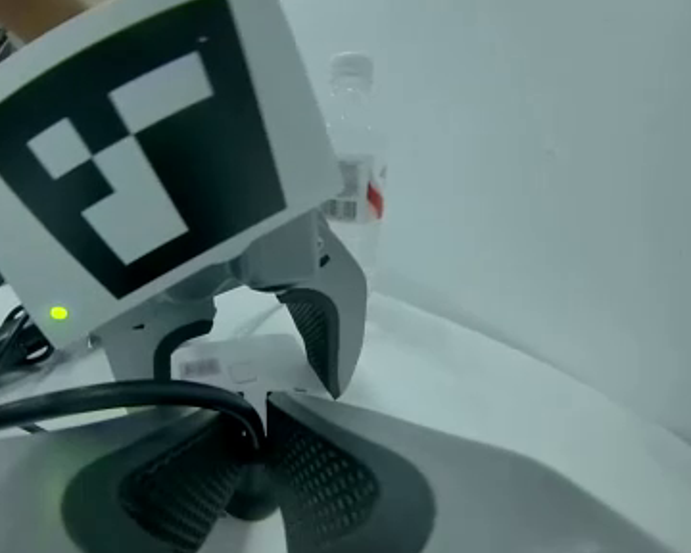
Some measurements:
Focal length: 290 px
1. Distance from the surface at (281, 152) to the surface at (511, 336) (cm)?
28.7 cm.
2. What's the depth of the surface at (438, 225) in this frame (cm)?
30.7 cm.
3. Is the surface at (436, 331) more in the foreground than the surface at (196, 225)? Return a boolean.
False
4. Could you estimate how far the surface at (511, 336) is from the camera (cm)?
27.8 cm.
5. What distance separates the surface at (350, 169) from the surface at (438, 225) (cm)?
15.0 cm.
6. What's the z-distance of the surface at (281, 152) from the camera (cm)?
7.3 cm.
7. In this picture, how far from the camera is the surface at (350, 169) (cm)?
19.1 cm.
